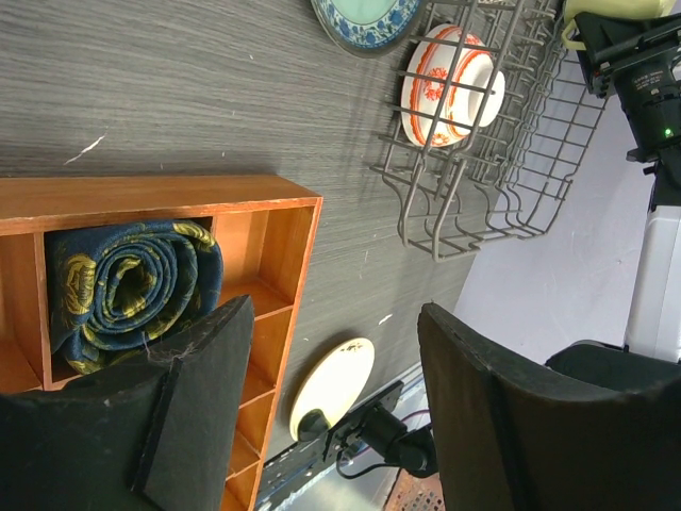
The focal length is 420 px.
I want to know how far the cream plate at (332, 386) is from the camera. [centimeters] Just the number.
54.6
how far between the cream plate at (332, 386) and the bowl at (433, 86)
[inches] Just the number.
14.9
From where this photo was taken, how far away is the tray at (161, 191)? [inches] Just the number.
8.9
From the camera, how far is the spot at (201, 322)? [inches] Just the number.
4.6
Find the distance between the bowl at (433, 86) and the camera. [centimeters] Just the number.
36.1
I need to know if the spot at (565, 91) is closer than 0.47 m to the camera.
No
